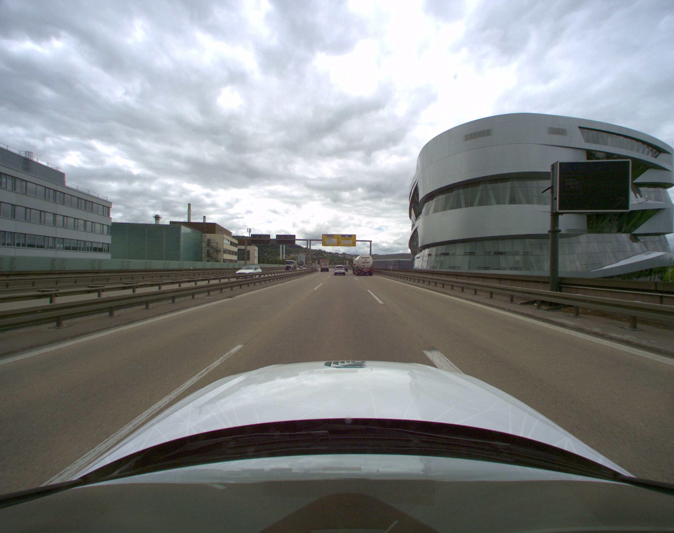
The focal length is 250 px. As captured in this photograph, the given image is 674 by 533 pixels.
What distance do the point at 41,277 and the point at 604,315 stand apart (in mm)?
31539

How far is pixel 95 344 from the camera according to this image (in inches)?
204

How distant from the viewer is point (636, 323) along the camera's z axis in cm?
588

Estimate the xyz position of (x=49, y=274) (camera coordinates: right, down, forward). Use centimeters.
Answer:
(-2214, 73, 1907)

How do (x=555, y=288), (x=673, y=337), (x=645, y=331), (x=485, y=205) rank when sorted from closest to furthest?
(x=673, y=337) → (x=645, y=331) → (x=555, y=288) → (x=485, y=205)

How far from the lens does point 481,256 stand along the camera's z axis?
197ft

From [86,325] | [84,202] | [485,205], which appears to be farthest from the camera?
[485,205]

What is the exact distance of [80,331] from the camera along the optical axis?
5964mm

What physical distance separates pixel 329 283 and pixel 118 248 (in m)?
86.7

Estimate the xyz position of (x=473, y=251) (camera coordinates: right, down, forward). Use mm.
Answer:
(32023, -3306, 61179)

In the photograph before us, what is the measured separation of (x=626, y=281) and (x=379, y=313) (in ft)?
20.8

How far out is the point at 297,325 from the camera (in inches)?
262

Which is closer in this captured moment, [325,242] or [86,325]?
[86,325]

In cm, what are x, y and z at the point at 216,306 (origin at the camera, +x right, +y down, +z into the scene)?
(-490, 162, 989)

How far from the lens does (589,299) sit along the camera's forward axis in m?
6.13

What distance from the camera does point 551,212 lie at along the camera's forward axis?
8.21 metres

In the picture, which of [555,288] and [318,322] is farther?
[555,288]

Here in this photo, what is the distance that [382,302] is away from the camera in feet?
35.2

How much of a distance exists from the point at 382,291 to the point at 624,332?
10.6 m

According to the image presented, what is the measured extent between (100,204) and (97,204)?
1.99ft

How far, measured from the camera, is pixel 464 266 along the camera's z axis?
61693mm

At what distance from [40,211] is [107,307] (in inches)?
1956

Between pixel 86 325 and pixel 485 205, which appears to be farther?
pixel 485 205
